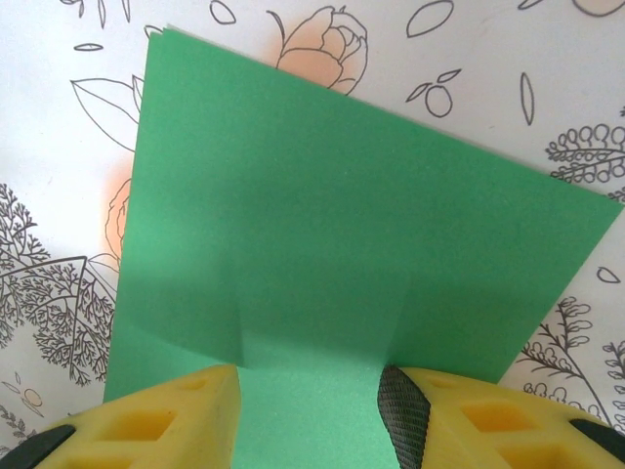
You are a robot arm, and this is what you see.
how far the thin bright green paper sheet at (317,239) from gripper fingers
Give it in cm. -> About 3.6 centimeters
